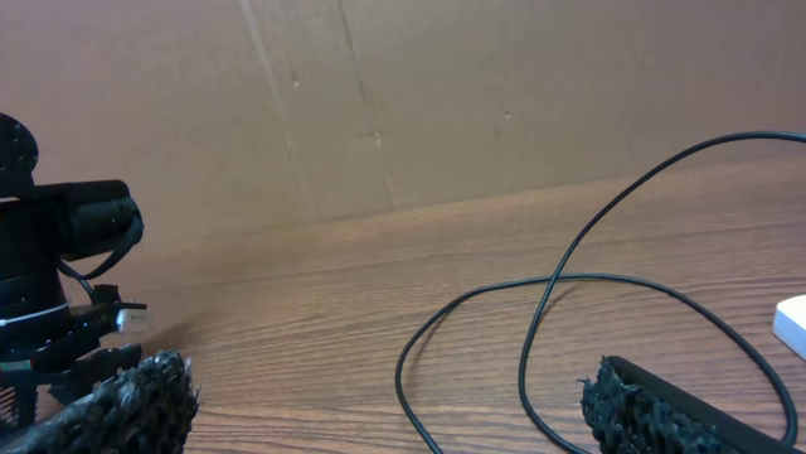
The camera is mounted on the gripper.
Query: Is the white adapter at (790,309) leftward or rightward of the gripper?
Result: Right.
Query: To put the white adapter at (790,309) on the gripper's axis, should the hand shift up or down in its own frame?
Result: Down.
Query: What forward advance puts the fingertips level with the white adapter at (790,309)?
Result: 157 millimetres.
